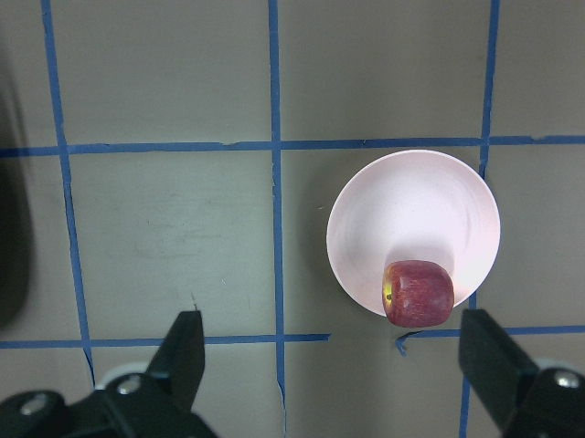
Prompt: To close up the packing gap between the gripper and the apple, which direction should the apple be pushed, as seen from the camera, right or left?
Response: left

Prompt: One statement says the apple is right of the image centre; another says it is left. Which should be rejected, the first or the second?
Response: the second

